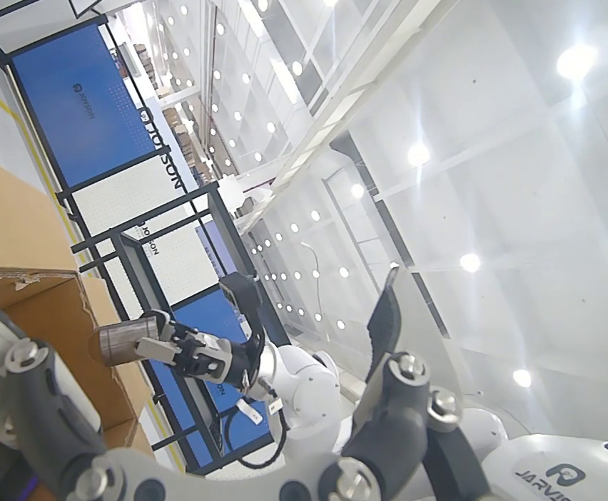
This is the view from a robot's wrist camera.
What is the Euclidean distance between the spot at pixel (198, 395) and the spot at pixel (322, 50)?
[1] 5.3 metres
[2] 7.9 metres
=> [1] 5.3 metres
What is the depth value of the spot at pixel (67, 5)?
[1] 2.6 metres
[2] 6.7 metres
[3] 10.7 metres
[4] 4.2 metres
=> [1] 2.6 metres
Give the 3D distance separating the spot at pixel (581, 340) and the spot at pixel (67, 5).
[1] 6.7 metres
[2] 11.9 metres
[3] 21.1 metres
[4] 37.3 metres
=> [1] 6.7 metres
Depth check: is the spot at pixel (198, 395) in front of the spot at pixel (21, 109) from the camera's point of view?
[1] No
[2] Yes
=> [2] Yes
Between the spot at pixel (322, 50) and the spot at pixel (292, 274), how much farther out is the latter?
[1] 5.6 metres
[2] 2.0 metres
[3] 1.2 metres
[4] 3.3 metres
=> [2] 2.0 metres
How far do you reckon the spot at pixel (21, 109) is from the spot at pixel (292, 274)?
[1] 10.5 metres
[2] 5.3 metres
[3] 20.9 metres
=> [2] 5.3 metres
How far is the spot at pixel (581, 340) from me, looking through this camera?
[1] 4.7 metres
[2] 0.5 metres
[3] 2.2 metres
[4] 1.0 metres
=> [1] 4.7 metres
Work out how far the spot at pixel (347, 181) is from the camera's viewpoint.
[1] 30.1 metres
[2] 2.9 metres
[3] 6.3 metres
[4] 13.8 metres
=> [3] 6.3 metres
